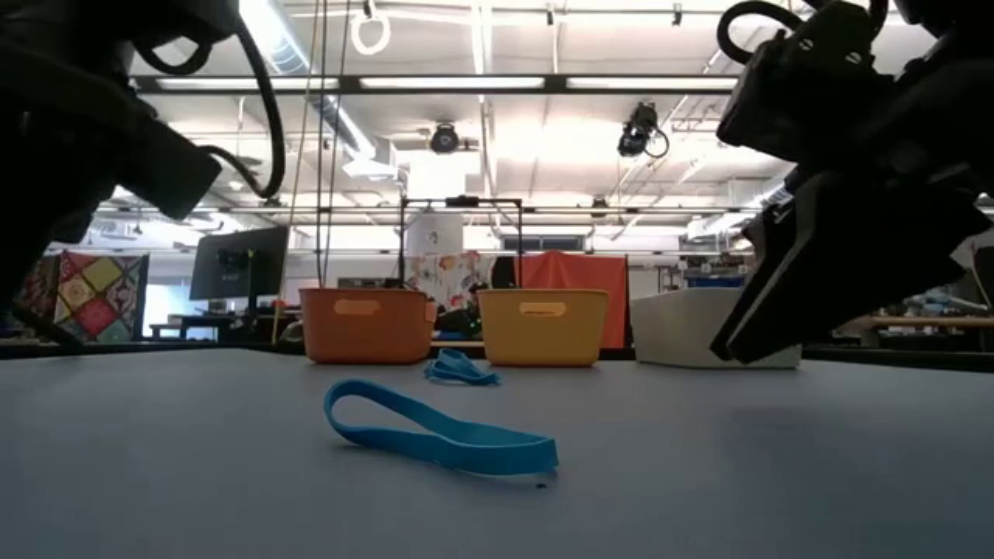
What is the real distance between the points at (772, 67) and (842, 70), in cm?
2.6
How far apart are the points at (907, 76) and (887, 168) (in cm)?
4.8
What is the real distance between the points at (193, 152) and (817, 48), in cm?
33.2
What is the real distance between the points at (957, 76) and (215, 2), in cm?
32.4
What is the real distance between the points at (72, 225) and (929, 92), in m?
0.393
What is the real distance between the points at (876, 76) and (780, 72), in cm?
4.3
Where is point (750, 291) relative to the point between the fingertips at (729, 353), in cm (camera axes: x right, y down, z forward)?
1.9, -2.8, 1.8
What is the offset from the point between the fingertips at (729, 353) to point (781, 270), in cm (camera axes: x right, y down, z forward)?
1.2, -3.7, -2.2
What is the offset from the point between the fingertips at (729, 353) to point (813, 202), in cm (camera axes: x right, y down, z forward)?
1.7, -6.4, -3.4
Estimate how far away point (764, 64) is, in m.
0.215
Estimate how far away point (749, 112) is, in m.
0.233
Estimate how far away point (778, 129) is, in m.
0.236
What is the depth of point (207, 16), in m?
0.272
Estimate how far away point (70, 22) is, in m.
0.276
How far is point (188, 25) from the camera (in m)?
0.278
